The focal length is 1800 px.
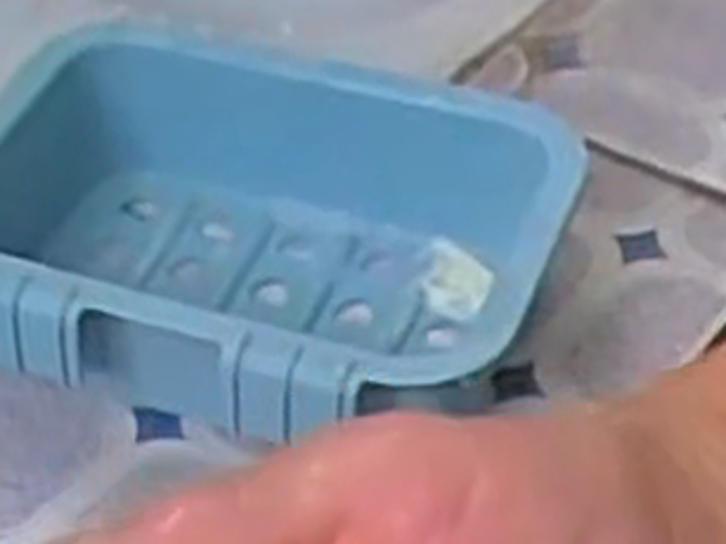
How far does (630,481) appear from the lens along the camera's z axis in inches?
11.21

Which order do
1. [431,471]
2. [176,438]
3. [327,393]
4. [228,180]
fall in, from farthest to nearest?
[228,180]
[176,438]
[327,393]
[431,471]

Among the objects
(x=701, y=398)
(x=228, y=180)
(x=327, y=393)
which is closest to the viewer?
(x=701, y=398)

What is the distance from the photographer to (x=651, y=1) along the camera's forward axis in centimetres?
68.3

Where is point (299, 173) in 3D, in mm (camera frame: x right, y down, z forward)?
(-21, -32, 580)

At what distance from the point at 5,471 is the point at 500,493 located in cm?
26.1

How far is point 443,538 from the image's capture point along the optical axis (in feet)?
0.875

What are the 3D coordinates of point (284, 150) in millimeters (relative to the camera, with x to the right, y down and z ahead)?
(-25, -39, 577)

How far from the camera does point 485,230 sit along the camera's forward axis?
561 mm

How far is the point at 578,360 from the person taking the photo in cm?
53.8

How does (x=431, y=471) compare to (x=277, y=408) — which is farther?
(x=277, y=408)

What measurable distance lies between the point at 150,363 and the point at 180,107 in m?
0.100

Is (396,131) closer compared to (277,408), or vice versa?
(277,408)

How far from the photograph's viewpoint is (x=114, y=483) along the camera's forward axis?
1.650 feet

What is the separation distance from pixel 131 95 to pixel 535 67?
0.155m

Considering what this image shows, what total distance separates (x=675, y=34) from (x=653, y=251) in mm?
123

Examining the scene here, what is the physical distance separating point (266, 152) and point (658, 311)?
13.4cm

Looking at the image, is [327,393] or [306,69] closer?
[327,393]

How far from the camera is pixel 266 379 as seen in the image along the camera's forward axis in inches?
18.19

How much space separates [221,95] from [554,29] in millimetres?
156

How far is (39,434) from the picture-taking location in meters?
0.514

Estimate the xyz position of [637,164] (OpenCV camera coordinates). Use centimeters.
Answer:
(9.2, -3.6, 61.3)

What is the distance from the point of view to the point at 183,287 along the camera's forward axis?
57.0cm
